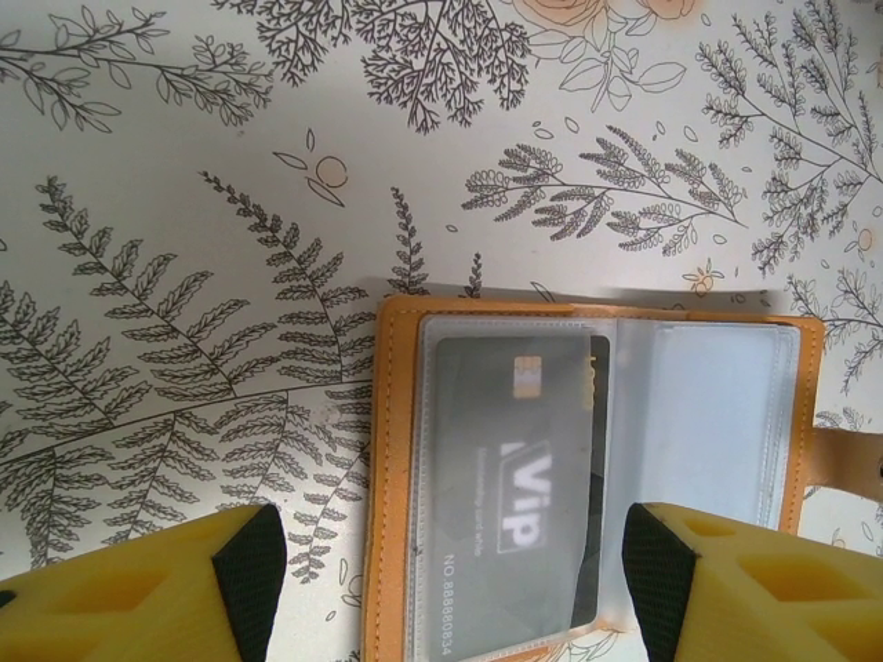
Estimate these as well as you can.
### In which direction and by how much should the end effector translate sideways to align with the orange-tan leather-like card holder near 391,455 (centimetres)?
left: 1.5 cm

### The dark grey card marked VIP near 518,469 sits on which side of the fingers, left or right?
right

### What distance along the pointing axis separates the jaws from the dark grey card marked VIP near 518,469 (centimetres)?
around 4.3 cm

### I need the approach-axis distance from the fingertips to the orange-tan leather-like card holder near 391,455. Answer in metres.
around 0.035 m

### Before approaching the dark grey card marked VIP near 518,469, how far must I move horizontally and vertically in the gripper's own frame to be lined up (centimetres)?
right: 1.7 cm; down: 2.3 cm

